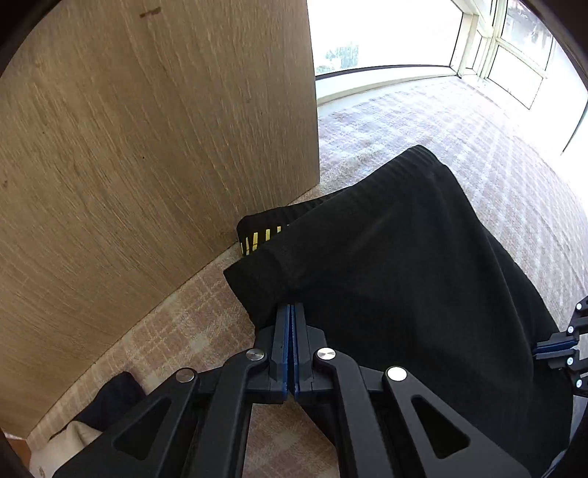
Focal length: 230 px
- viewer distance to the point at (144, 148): 7.1 centimeters
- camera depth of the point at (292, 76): 9.2 centimeters
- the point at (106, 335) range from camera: 10.6 centimeters
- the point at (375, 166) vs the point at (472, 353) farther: the point at (375, 166)
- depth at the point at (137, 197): 8.2 centimeters
